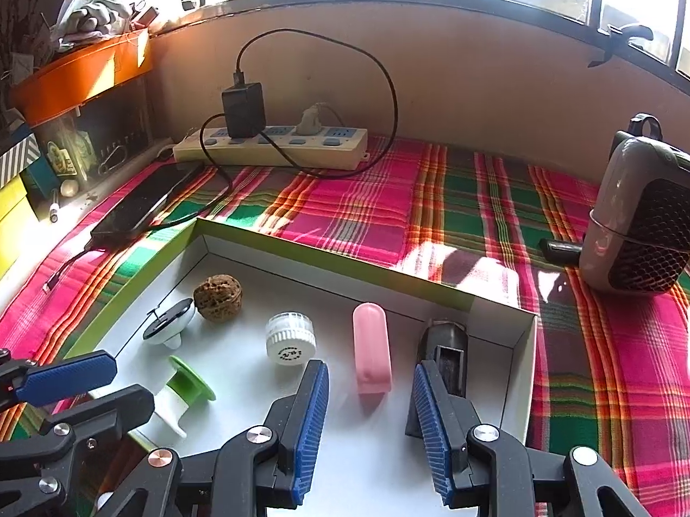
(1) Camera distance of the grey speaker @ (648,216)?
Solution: 17.0 cm
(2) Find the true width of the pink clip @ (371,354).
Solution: 1.8 cm
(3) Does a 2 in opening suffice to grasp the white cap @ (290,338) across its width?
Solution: Yep
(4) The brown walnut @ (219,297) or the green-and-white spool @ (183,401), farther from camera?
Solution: The brown walnut
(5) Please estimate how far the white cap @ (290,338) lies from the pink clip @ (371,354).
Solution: 4.1 cm
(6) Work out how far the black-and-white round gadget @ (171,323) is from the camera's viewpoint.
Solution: 16.4 cm
